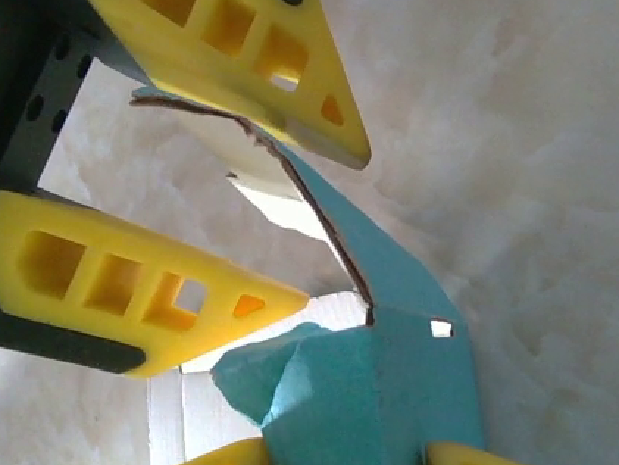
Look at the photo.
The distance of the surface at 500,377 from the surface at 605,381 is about 33 millimeters.
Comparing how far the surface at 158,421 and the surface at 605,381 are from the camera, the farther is the surface at 158,421.
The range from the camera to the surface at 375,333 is 78 millimeters.
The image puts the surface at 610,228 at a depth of 169 millimeters.
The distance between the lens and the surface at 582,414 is 168 millimeters.
